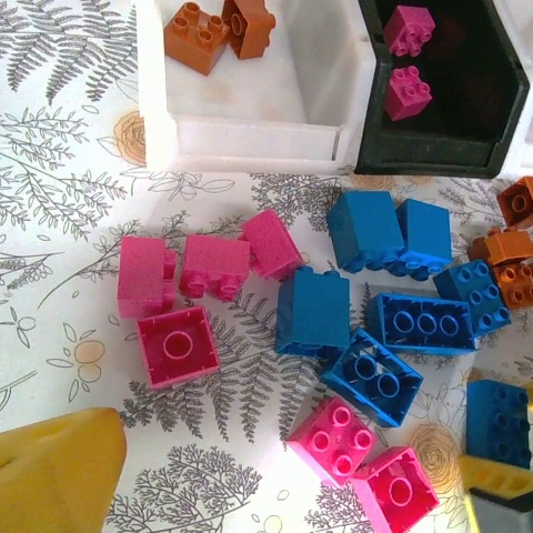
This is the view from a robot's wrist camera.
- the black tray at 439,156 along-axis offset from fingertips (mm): 229
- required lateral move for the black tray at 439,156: right
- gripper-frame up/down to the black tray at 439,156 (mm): up: 12
